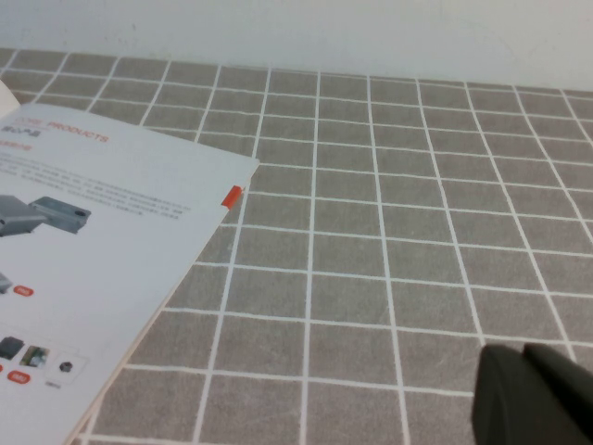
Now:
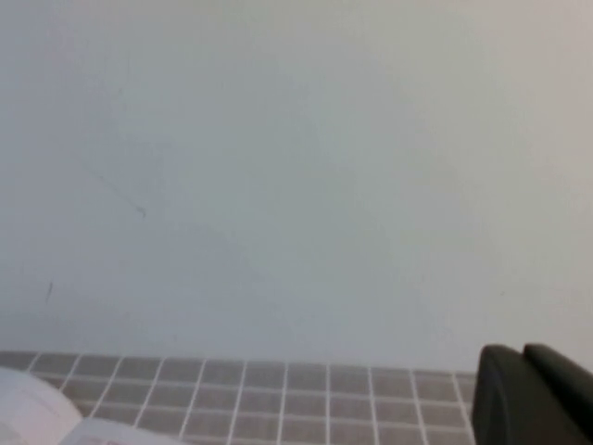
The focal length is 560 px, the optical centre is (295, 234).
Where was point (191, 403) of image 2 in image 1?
[153, 98]
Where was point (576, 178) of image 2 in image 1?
out of view
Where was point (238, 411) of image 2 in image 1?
[210, 108]
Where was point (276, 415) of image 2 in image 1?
[255, 114]
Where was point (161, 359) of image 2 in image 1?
[117, 57]
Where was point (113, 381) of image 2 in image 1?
[59, 74]
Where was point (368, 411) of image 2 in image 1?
[363, 113]
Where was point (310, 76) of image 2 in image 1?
out of view
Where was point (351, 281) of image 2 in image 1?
out of view
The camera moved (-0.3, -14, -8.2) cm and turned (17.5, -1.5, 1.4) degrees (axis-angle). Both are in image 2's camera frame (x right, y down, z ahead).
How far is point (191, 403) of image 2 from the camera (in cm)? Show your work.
Match in image 1: (153, 98)
Lens distortion: small
Without the rotation = (153, 98) rotated by (-17.5, 1.5, -1.4) degrees = (171, 275)
Shift in y = 275 - 403 = -128 px
Pixels from centre = 275 - 234 = 41 px
Depth = (focal length * move down - pixels from centre * move ahead) / shift = (560 * (-14) - 41 * (-8.2)) / (-128) = (-7840 - (-336.2)) / (-128) = -7503.8 / (-128) = 58.6 cm
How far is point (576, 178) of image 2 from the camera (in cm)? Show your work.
Match in image 1: out of view, so can't triangulate
Depth ≈ 54.4 cm
